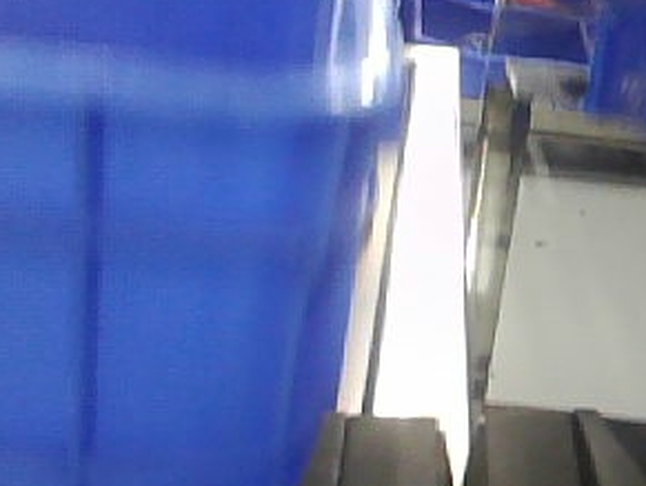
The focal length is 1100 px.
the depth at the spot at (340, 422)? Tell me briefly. The spot at (340, 422) sits 4.4in from the camera.
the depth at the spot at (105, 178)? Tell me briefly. The spot at (105, 178) sits 7.8in from the camera.
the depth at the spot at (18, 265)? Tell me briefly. The spot at (18, 265) sits 8.1in from the camera.
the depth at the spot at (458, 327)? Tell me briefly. The spot at (458, 327) sits 17.0in from the camera.
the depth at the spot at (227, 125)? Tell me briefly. The spot at (227, 125) sits 7.6in from the camera.
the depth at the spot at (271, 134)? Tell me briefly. The spot at (271, 134) sits 7.7in from the camera.
